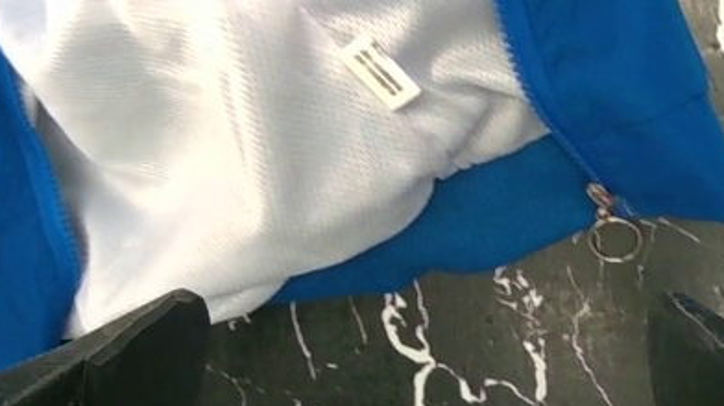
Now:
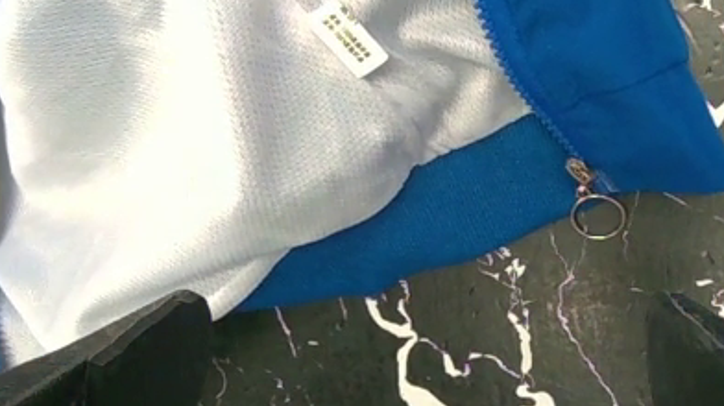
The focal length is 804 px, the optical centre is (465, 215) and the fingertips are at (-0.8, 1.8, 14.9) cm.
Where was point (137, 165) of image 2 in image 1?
[167, 186]
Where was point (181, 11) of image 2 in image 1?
[215, 47]
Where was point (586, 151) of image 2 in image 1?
[608, 177]
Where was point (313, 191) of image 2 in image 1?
[341, 221]
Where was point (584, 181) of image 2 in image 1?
[604, 205]
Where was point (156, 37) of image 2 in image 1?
[186, 70]
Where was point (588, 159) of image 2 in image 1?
[609, 185]
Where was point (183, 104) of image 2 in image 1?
[213, 132]
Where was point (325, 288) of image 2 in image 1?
[346, 310]
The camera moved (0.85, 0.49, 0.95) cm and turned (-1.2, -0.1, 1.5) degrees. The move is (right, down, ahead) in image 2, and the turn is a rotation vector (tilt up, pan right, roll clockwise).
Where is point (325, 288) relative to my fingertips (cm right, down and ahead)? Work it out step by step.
Match in image 1: (346, 310)
Lens distortion: small
Without the rotation = (346, 310) rotated by (1.2, 0.1, -1.5) degrees = (350, 296)
Parallax in x = 350 - 325 = 25 px
Pixels from centre = 350 - 465 = -115 px
Depth = (focal length * move right - pixels from centre * move ahead) / parallax = (804 * 0.85 - (-115) * 0.95) / 25 = (683.4 - (-109.25)) / 25 = 792.65 / 25 = 31.7 cm
Right of the camera = (x - centre x) * depth / focal length = (325 - 465) * 31.7 / 804 = -5.5 cm
Down from the camera = (y - centre y) * depth / focal length = (288 - 215) * 31.7 / 804 = 2.9 cm
Offset = (right, down, depth) - fingertips = (-5.5, 2.9, 31.7) - (-0.8, 1.8, 14.9) = (-4.7, 1.1, 16.8) cm
If I closed now, would that point be between the fingertips? no
